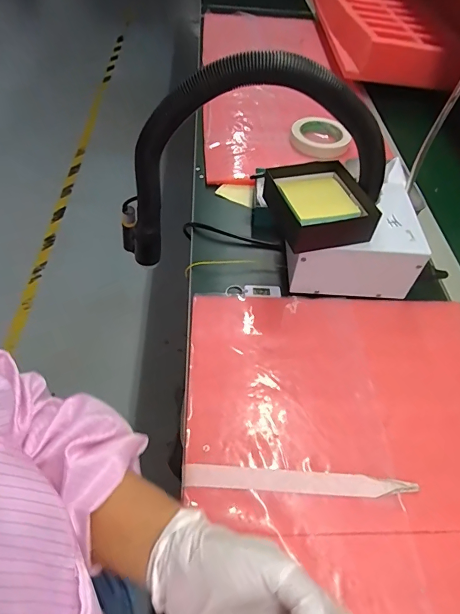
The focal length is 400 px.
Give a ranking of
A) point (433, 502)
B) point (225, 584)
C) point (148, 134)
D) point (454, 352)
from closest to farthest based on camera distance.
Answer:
point (225, 584)
point (433, 502)
point (148, 134)
point (454, 352)

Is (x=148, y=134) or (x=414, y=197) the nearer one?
(x=148, y=134)

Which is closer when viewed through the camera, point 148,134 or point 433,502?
point 433,502

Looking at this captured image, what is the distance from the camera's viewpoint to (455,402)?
1.412 ft

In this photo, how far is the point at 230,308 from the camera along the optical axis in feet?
1.62

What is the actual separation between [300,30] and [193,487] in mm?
1354

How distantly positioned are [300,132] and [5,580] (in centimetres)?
77.3

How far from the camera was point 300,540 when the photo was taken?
1.130 ft

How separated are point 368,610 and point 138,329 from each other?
1463mm

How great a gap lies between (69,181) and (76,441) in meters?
2.02

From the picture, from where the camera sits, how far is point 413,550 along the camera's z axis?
0.35 meters

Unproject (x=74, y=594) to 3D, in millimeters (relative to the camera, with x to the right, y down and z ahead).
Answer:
(-84, 154, 215)

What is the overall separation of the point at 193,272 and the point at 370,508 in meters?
0.35

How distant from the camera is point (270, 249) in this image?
593 mm

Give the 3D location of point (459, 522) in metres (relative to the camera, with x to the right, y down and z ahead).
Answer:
(0.207, 0.193, 0.359)

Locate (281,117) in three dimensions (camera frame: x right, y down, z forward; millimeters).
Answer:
(102, -373, 784)

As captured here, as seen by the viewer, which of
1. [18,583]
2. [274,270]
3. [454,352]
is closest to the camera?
[18,583]

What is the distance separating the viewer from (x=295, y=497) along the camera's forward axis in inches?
14.33

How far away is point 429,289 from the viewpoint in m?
0.53

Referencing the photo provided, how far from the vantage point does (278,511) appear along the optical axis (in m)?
0.36

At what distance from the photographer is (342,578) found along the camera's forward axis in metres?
0.33

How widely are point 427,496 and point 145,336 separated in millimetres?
1370
